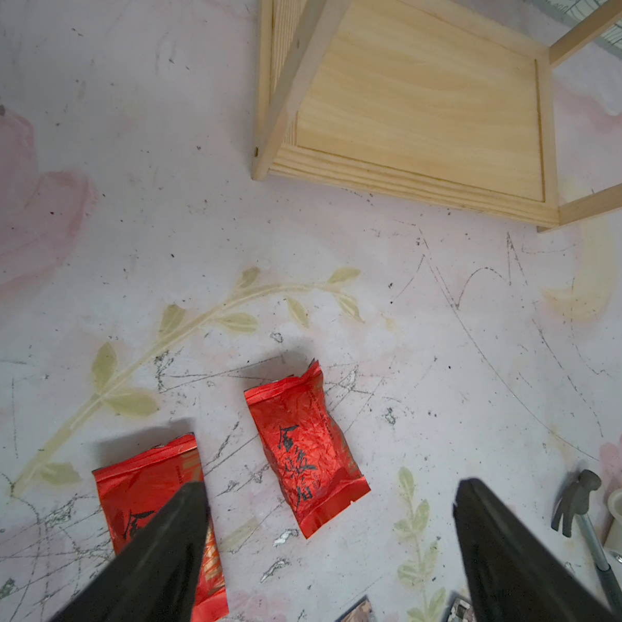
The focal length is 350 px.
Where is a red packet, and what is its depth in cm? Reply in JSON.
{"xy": [323, 482], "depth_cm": 22.9}
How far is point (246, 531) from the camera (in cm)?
23.4
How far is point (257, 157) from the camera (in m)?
0.234
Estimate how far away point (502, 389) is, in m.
0.330
